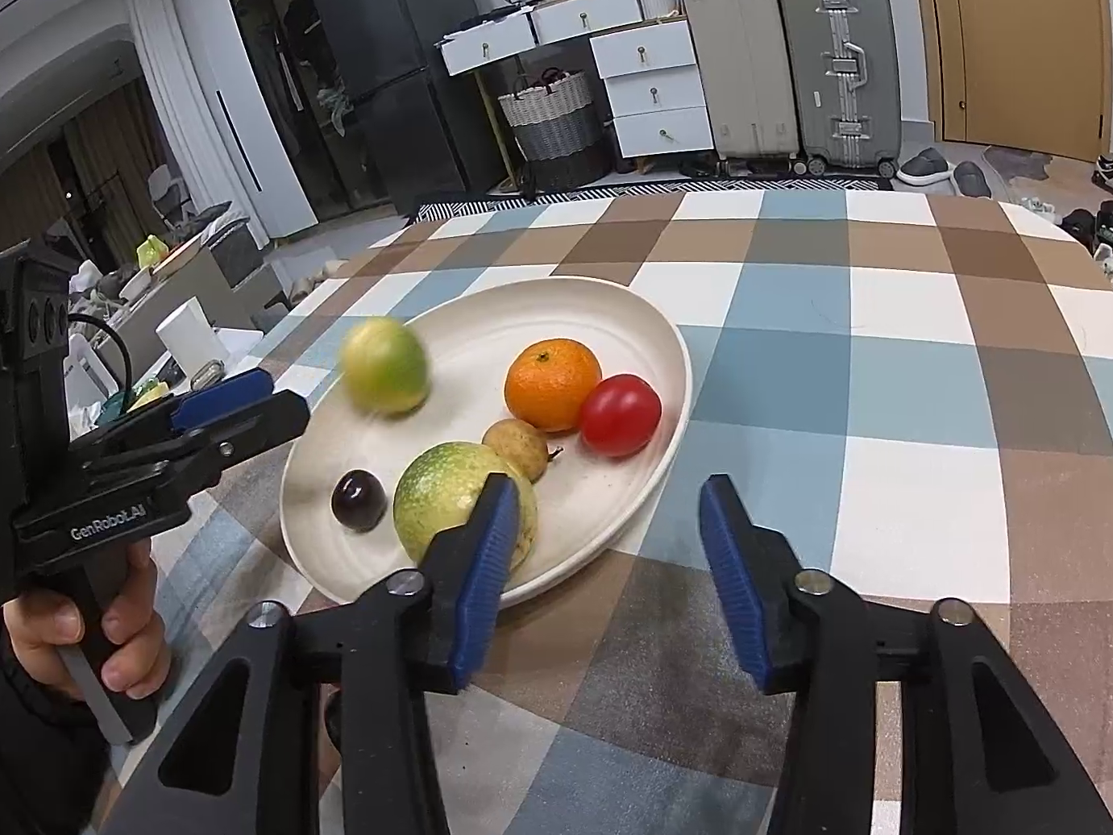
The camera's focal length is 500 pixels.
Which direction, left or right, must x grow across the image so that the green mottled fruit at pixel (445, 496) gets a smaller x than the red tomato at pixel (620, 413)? Right.
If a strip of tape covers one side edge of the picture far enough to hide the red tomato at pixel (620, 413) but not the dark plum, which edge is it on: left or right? Right.
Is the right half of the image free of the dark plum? Yes.
